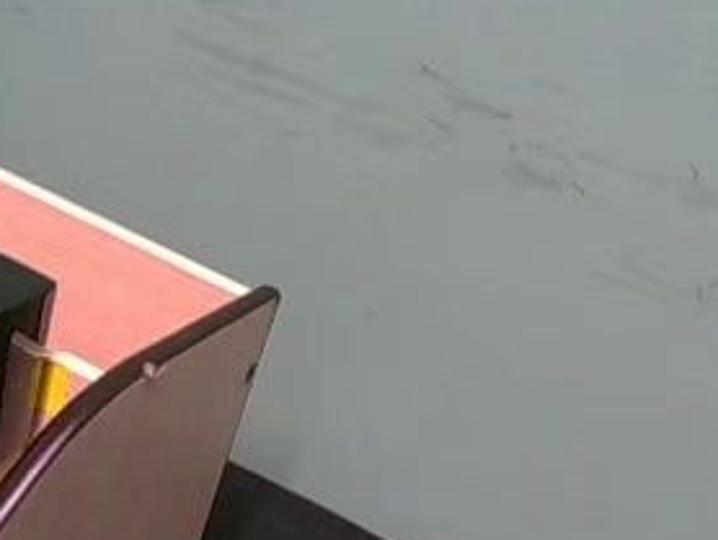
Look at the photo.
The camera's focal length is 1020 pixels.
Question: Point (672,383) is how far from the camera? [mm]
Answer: approximately 388 millimeters

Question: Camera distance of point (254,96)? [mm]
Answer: approximately 423 millimeters

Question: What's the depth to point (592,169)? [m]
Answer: approximately 0.382 meters

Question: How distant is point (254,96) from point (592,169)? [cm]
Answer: approximately 13.8 centimeters

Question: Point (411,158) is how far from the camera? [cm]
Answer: approximately 40.6 centimeters

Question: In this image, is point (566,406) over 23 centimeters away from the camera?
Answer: yes

